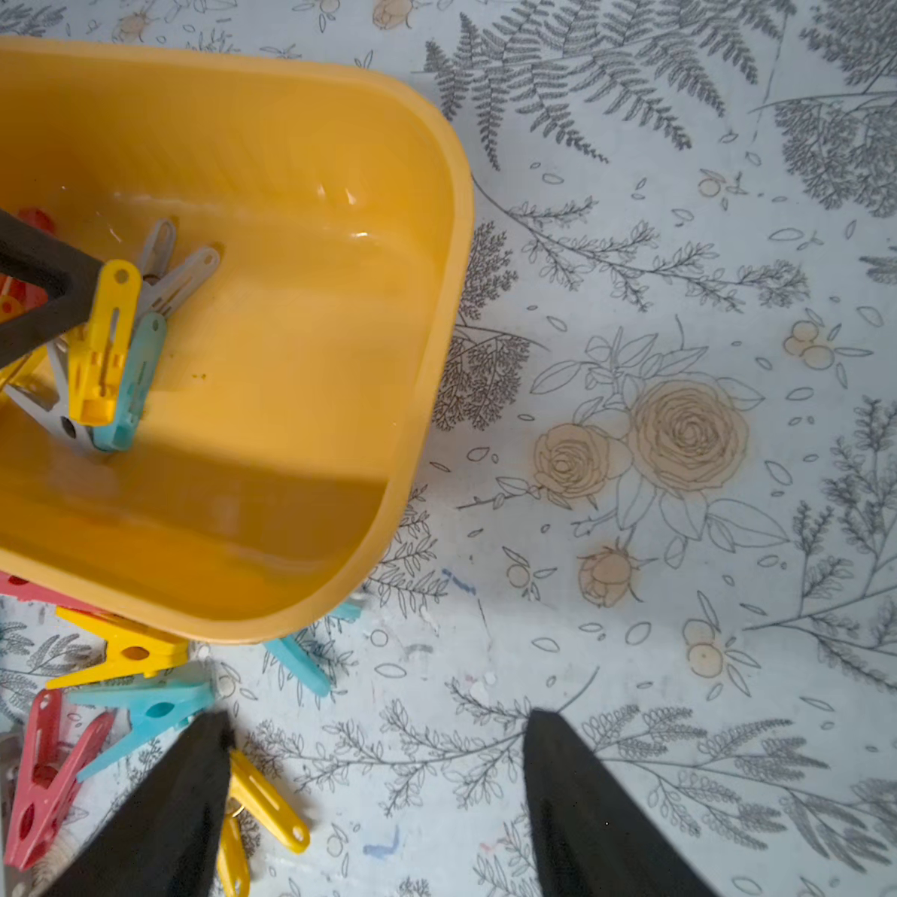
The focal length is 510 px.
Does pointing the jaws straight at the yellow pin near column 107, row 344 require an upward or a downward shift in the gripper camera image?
Up

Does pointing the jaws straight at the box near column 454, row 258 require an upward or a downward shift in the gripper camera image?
Up

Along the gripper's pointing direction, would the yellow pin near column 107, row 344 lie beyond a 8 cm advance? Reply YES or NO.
YES

